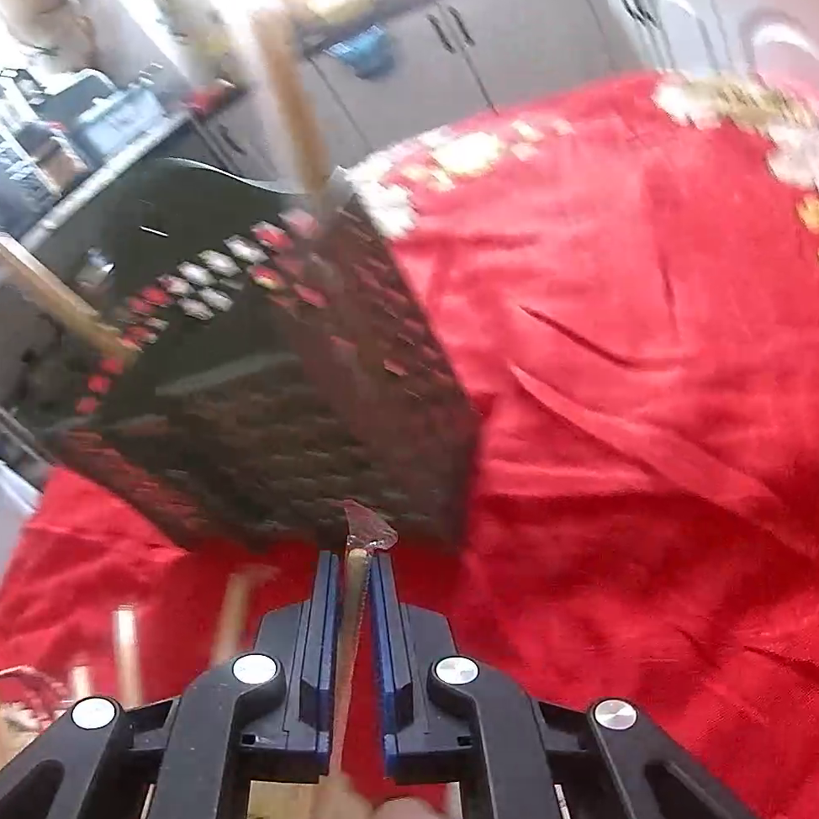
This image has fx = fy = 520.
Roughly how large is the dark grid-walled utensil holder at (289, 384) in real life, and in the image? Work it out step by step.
Actual size ≈ 13.8 cm
Opposite edges: (174, 270), (335, 543)
Size in pixels = √((335 - 174)² + (543 - 270)²) = 317 px
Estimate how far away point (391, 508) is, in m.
0.181
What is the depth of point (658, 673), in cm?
12.2
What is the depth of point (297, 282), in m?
0.122
